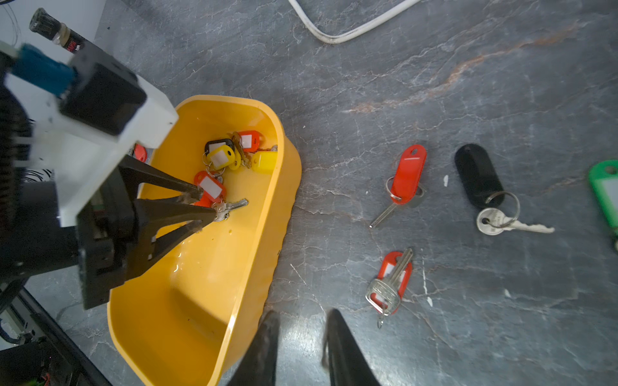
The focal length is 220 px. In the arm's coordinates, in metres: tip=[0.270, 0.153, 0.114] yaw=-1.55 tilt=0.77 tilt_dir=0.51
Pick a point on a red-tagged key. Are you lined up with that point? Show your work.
Red-tagged key: at (406, 189)
Going straight down, the gripper lands at: (354, 277)
Gap right in the image: about 0.046 m
Gap up in the image: about 0.068 m
Image right, in the arm's axes = (cos(yaw), sin(yaw)) = (cos(-1.55), sin(-1.55)) = (0.021, -1.000)
Image up, in the arm's axes = (-sin(yaw), cos(yaw)) = (1.000, 0.021)
Move = gap right * image right + gap up * image up = 0.046 * (0.021, -1.000) + 0.068 * (1.000, 0.021) = (0.069, -0.045) m
Target = tip + move = (0.270, 0.153) + (0.069, -0.045) = (0.339, 0.108) m
Distance to move = sqrt(0.069^2 + (-0.045)^2) = 0.082 m
Lined up (within 0.02 m)? 0.082 >= 0.02, so no
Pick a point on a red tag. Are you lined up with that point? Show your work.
Red tag: at (389, 263)
Going straight down, the gripper lands at: (354, 277)
Gap right in the image: about 0.029 m
Gap up in the image: about 0.013 m
Image right, in the arm's axes = (cos(yaw), sin(yaw)) = (cos(-1.55), sin(-1.55)) = (0.021, -1.000)
Image up, in the arm's axes = (-sin(yaw), cos(yaw)) = (1.000, 0.021)
Move = gap right * image right + gap up * image up = 0.029 * (0.021, -1.000) + 0.013 * (1.000, 0.021) = (0.014, -0.029) m
Target = tip + move = (0.270, 0.153) + (0.014, -0.029) = (0.284, 0.124) m
Distance to move = sqrt(0.014^2 + (-0.029)^2) = 0.032 m
Lined up (within 0.02 m)? 0.032 >= 0.02, so no
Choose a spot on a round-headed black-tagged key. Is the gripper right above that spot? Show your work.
Round-headed black-tagged key: at (473, 162)
Going straight down, the gripper lands at: (354, 277)
Gap right in the image: about 0.095 m
Gap up in the image: about 0.086 m
Image right, in the arm's axes = (cos(yaw), sin(yaw)) = (cos(-1.55), sin(-1.55)) = (0.021, -1.000)
Image up, in the arm's axes = (-sin(yaw), cos(yaw)) = (1.000, 0.021)
Move = gap right * image right + gap up * image up = 0.095 * (0.021, -1.000) + 0.086 * (1.000, 0.021) = (0.088, -0.093) m
Target = tip + move = (0.270, 0.153) + (0.088, -0.093) = (0.358, 0.060) m
Distance to move = sqrt(0.088^2 + (-0.093)^2) = 0.128 m
Lined up (within 0.02 m)? 0.128 >= 0.02, so no
